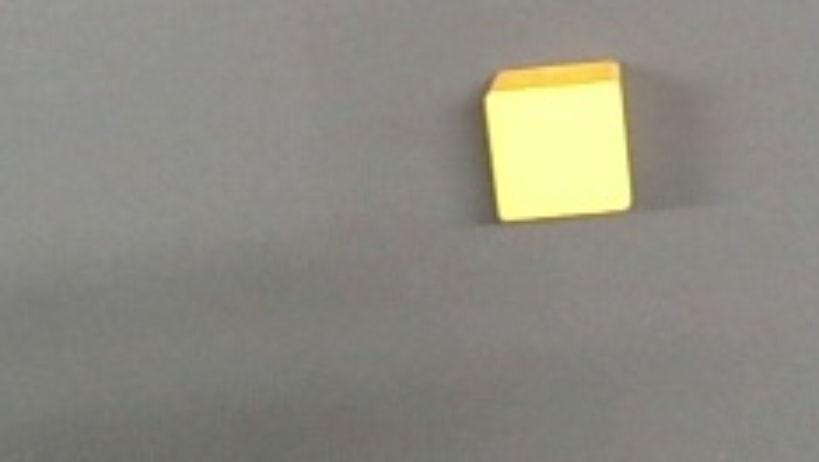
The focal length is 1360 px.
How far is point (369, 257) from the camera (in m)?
0.575
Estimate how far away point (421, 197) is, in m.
0.568
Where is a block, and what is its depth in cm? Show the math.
Pixel: (558, 145)
Endpoints: (489, 149), (629, 136)
Apparent size = √((629 - 489)² + (149 - 136)²) = 141 px
True size ≈ 5.2 cm
Distance = focal length × true size / apparent size = 1360 × 5.2 / 141 = 50.2 cm
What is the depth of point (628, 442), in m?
0.586
